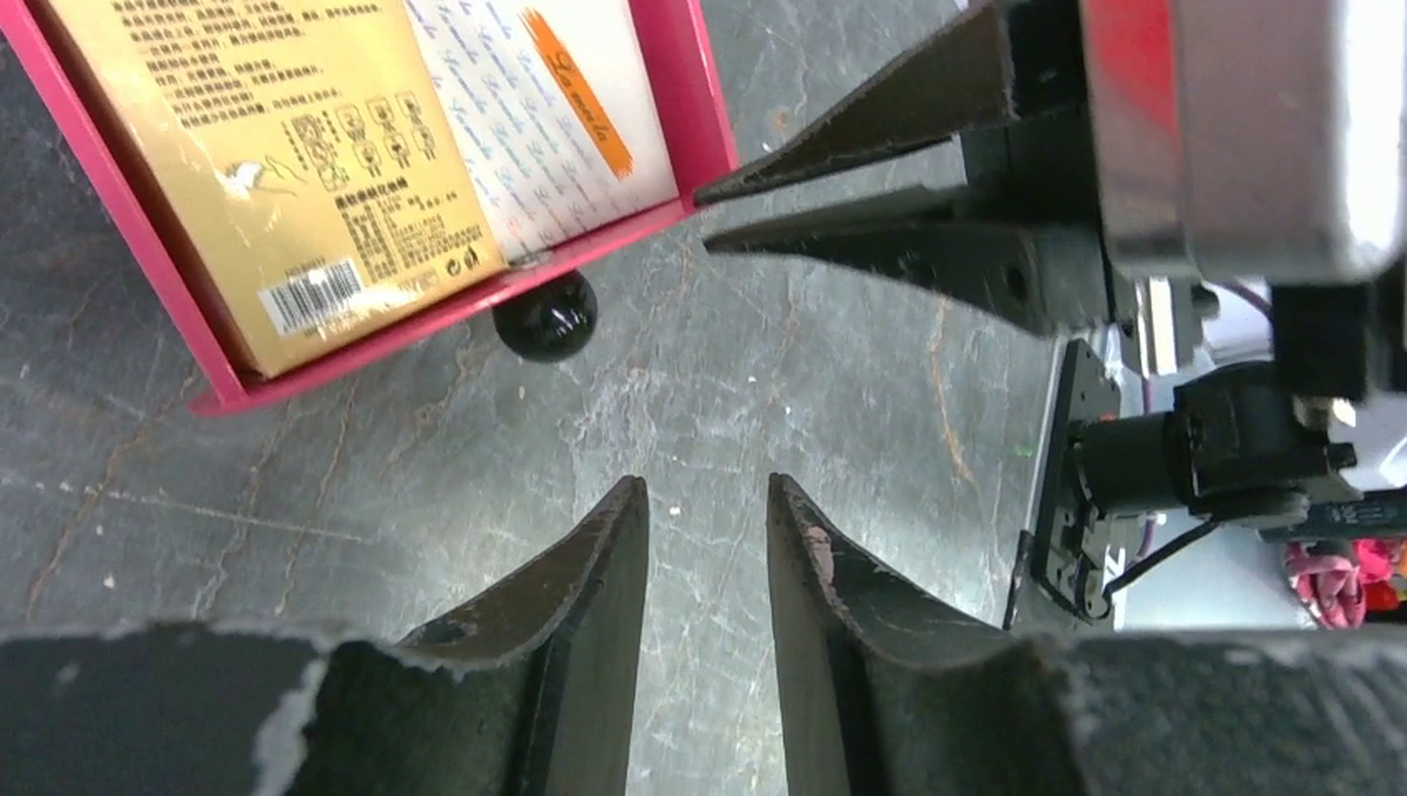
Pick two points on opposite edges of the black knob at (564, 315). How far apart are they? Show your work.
Actual size: about 2.8 cm
Opposite edges: (507, 344), (595, 300)
Apparent size = sqrt((595 - 507)^2 + (344 - 300)^2) = 98 px
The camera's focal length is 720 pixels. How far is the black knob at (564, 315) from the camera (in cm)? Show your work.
Distance from the camera = focal length * actual size / apparent size = 720 * 2.8 / 98 = 20.6 cm
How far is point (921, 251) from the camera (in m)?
0.16
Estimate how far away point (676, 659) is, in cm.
26.5
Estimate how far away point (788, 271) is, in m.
0.35
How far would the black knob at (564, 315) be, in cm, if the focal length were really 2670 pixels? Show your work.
Distance from the camera = focal length * actual size / apparent size = 2670 * 2.8 / 98 = 76.3 cm
